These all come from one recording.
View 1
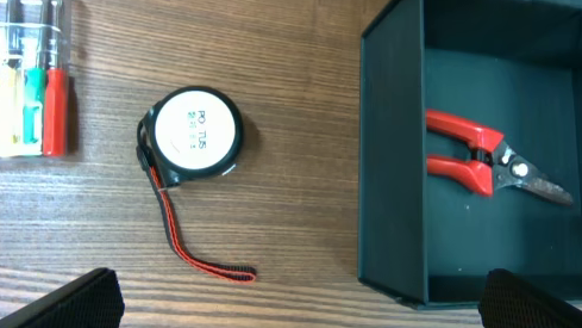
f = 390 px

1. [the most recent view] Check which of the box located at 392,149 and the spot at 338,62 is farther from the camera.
spot at 338,62
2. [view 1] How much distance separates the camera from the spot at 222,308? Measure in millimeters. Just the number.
247
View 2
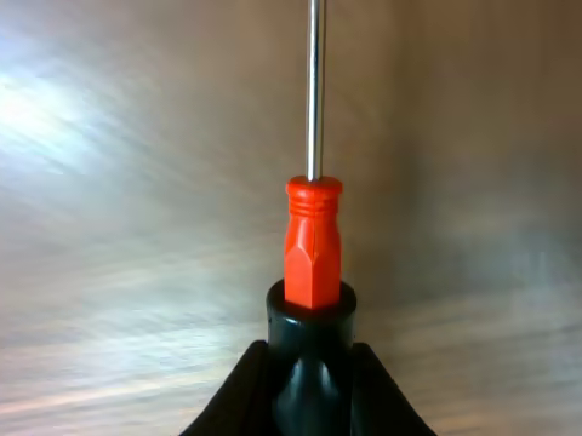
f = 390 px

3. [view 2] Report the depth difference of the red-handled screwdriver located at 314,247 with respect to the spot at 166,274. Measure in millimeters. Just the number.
-40
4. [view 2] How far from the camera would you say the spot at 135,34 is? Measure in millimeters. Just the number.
90
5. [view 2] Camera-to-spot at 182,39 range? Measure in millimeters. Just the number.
88
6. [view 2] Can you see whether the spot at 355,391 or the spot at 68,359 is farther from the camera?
spot at 68,359
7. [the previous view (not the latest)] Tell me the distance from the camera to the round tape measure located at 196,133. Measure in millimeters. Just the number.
219
